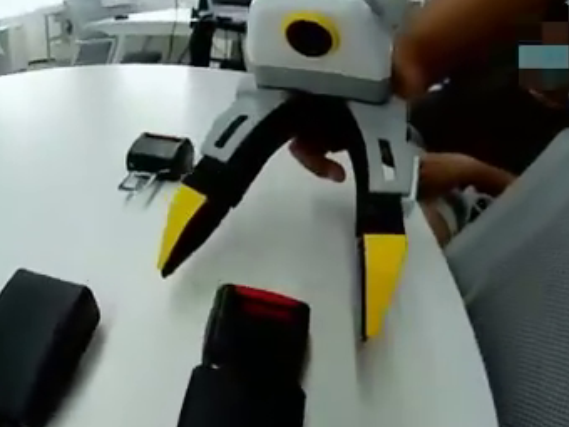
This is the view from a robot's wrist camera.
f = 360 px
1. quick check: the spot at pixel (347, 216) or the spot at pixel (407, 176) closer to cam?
The spot at pixel (407, 176)
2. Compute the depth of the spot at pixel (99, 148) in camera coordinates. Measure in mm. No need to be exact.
Around 323 millimetres
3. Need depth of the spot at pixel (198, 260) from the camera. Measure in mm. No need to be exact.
Around 221 millimetres
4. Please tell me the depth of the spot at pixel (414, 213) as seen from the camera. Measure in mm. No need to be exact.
Around 355 millimetres
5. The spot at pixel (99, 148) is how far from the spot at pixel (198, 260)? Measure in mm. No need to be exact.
Around 193 millimetres
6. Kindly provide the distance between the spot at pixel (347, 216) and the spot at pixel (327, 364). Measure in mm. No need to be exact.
Around 154 millimetres
